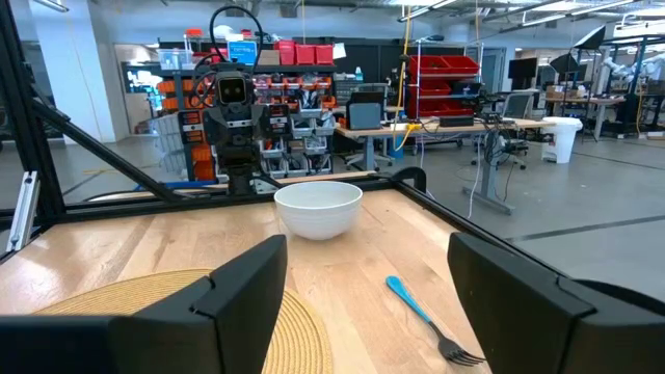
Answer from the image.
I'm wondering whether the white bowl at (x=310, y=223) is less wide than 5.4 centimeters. No
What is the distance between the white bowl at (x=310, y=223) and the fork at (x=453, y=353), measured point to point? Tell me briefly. approx 27.4 centimeters
